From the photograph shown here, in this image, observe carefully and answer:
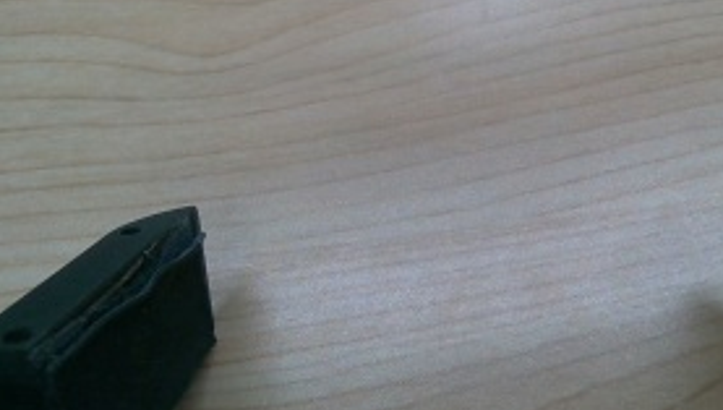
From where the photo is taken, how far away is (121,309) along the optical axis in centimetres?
6.7

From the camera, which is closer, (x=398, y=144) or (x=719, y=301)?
(x=719, y=301)

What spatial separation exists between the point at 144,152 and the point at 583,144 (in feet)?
0.291

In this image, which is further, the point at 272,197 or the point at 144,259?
the point at 272,197

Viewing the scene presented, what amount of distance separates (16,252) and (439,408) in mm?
85

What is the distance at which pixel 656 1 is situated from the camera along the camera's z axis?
124 mm

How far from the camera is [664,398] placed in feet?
0.289

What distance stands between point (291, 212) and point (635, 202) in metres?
0.066

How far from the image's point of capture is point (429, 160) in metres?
0.113

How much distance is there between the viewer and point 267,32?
13.0 cm

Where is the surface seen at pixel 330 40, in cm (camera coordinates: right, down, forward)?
(-0.7, -3.6, 12.8)

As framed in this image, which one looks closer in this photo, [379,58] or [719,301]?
[719,301]

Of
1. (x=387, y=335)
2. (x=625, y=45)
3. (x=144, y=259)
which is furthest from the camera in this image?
(x=625, y=45)

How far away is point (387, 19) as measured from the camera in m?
0.129

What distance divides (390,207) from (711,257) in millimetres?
61

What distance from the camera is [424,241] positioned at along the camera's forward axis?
0.105 meters

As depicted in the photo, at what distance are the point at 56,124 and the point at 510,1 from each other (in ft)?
0.334

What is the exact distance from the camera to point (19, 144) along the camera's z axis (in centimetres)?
12.5

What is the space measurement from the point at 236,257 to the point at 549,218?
5.9cm

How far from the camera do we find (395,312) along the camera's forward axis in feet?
0.329

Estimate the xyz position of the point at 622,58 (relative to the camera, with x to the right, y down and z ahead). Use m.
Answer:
(0.057, -0.032, 0.118)

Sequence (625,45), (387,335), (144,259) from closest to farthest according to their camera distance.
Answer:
(144,259)
(387,335)
(625,45)

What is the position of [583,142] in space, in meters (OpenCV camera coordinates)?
(0.045, -0.013, 0.111)
